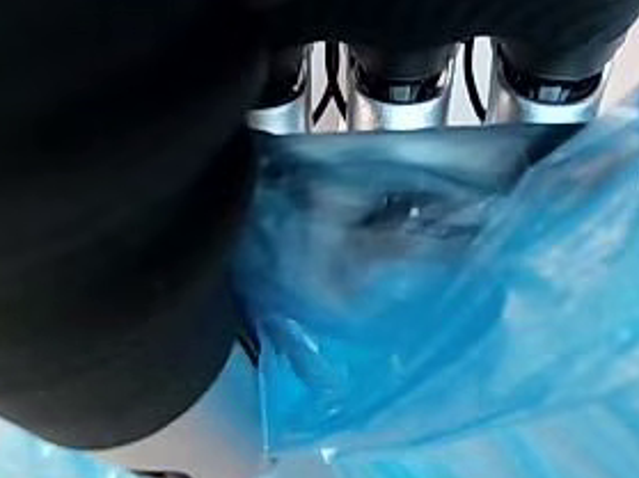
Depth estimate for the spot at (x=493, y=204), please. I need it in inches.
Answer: about 4.7 in
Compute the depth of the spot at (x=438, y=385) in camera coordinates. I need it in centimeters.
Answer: about 12.4 cm
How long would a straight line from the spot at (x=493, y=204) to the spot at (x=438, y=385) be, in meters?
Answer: about 0.034 m
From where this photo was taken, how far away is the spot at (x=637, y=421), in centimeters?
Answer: about 12.0 cm
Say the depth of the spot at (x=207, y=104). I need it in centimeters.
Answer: about 5.9 cm
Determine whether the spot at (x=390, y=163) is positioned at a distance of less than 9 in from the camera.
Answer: yes
